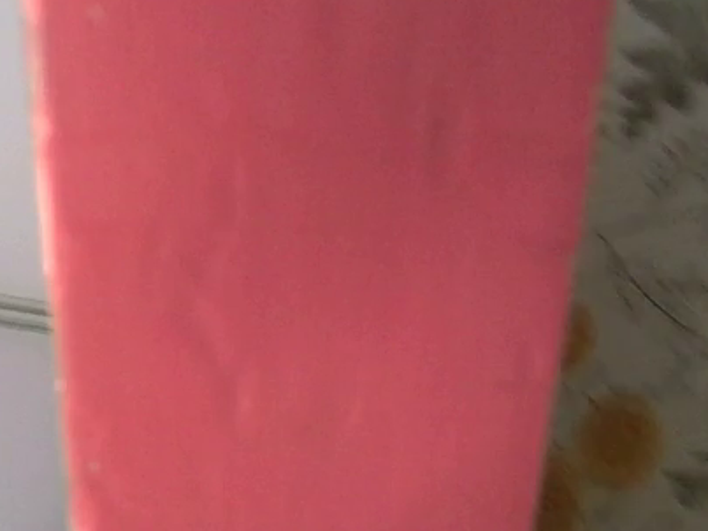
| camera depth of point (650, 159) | 25.1 cm |
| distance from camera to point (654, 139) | 25.2 cm |
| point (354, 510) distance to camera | 5.4 cm |
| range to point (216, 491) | 5.1 cm |
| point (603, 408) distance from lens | 24.5 cm |
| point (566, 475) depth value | 25.1 cm |
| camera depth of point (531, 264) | 5.1 cm |
